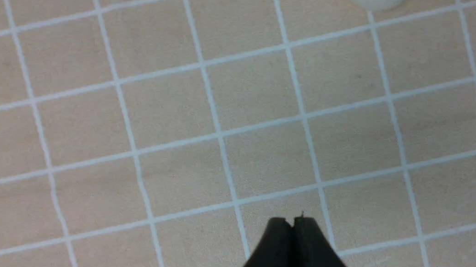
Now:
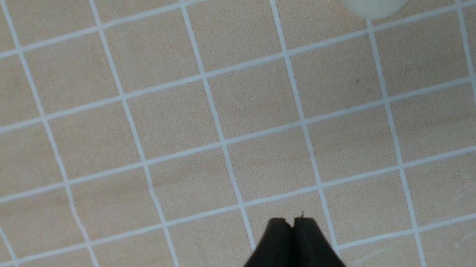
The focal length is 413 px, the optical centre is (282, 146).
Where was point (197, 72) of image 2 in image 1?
[196, 60]
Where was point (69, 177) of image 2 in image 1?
[53, 164]
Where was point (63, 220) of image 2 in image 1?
[42, 211]
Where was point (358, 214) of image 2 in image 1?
[358, 217]
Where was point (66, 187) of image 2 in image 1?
[49, 175]
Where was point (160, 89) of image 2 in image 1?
[156, 76]
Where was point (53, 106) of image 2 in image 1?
[44, 88]
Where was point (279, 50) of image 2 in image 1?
[280, 41]
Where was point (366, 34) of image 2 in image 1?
[368, 30]
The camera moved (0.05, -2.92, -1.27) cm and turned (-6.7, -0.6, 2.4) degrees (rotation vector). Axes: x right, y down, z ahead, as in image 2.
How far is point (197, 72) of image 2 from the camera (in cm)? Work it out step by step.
In image 1: (196, 60)
Lens distortion: small
Without the rotation = (196, 60) rotated by (6.7, 0.6, -2.4) degrees = (193, 12)
Disparity in y = 12 - 72 = -60 px
Pixels from centre = 12 - 146 = -134 px
Depth = (focal length · move down - pixels from centre · move ahead) / disparity = (413 · (-2.92) - (-134) · (-1.27)) / (-60) = (-1205.96 - 170.18) / (-60) = -1376.14 / (-60) = 22.9 cm
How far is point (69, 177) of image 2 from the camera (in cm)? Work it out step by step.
In image 1: (53, 164)
Lens distortion: small
Without the rotation = (53, 164) rotated by (6.7, 0.6, -2.4) degrees = (58, 125)
Disparity in y = 125 - 177 = -52 px
Pixels from centre = 125 - 146 = -21 px
Depth = (focal length · move down - pixels from centre · move ahead) / disparity = (413 · (-2.92) - (-21) · (-1.27)) / (-52) = (-1205.96 - 26.67) / (-52) = -1232.63 / (-52) = 23.7 cm
